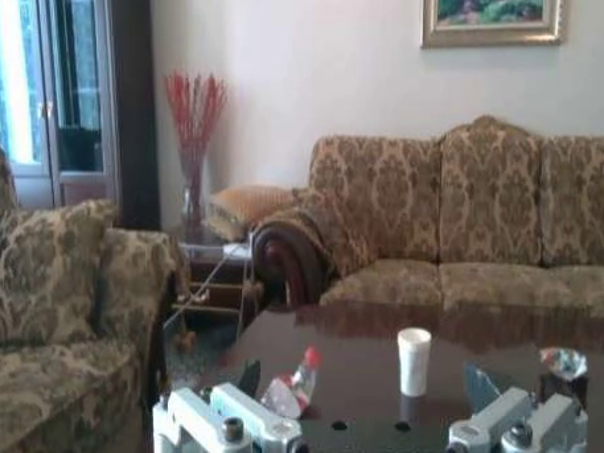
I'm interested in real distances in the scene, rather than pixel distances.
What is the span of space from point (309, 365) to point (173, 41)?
2.484 metres

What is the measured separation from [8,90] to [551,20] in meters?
3.319

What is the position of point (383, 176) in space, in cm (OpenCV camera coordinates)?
(45.7, -21.3, 236.8)

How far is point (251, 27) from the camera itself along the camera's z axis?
2798 mm

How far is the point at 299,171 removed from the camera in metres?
2.798

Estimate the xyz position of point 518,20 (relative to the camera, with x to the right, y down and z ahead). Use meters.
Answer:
(1.266, -0.907, 2.404)

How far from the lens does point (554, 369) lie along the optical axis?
0.926m

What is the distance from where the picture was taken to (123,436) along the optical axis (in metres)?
1.383

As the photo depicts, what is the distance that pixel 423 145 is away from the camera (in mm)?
2361

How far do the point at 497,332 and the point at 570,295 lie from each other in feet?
2.336

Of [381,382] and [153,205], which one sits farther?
[153,205]

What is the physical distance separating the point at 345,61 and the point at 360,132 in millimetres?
344

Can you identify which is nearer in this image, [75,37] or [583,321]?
[583,321]

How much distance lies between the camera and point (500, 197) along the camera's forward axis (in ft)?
7.277

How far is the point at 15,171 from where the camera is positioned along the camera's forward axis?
9.184ft

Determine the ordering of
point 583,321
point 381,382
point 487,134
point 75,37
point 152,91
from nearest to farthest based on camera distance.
1. point 381,382
2. point 583,321
3. point 487,134
4. point 75,37
5. point 152,91

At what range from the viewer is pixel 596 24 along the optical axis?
2297 mm

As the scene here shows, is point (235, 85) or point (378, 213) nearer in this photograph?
point (378, 213)

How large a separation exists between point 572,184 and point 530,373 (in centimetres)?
151.0

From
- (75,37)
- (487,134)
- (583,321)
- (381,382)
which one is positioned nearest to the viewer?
(381,382)

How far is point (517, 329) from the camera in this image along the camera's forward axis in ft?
3.952

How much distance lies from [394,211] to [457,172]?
38.4 cm

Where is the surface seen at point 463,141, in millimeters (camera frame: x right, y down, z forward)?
(895, -355, 2317)
